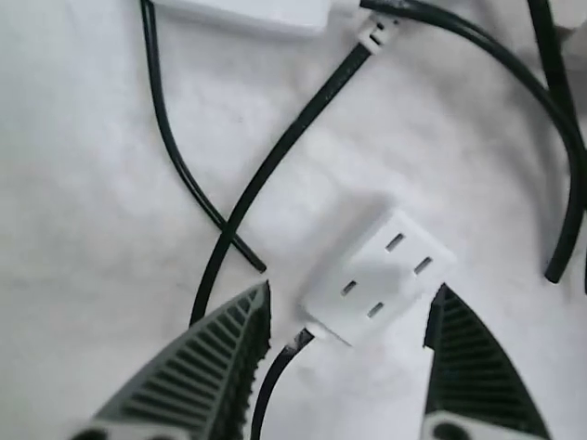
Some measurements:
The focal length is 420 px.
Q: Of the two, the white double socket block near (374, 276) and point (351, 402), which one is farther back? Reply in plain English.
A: I'd go with point (351, 402).
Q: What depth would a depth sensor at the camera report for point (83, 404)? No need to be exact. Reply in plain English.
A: Estimated at 19 centimeters.
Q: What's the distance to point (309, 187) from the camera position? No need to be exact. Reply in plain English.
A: Close to 15 centimeters.
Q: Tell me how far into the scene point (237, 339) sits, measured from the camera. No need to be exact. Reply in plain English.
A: 10 centimeters from the camera.
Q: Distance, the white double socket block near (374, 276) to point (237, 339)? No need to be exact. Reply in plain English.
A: Best guess: 7 centimeters.
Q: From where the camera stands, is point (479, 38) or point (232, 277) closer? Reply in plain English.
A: Point (479, 38) is closer.
